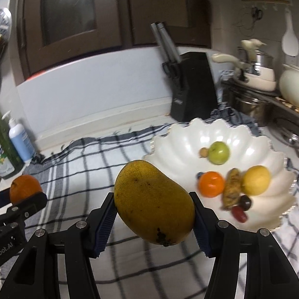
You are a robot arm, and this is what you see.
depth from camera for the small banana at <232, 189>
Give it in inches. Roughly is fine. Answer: Its depth is about 8in.
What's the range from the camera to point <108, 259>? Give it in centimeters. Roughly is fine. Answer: Approximately 17cm.
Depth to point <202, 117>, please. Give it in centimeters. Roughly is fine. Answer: About 47cm.
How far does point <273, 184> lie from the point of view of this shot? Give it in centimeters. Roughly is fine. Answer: It's 21cm away.
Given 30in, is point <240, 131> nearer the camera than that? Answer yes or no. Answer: Yes.
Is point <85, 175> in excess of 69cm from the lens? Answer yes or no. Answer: No.
